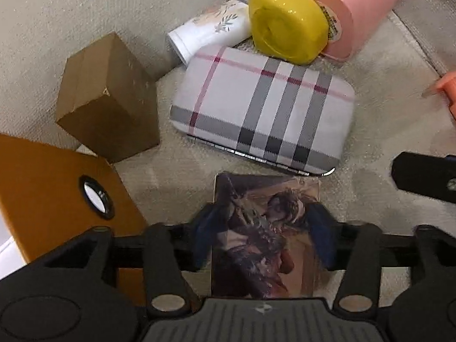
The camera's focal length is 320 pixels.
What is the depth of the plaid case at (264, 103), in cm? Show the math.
Actual span ~ 5.8 cm
Edge pixels: (249, 155), (278, 60)
Span in pixels = sqrt((278 - 249)**2 + (155 - 60)**2) = 99 px
Distance = focal length * actual span / span in pixels = 320 * 5.8 / 99 = 18.7 cm
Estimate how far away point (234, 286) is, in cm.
12.0
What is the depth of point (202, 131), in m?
0.18
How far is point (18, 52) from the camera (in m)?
0.15
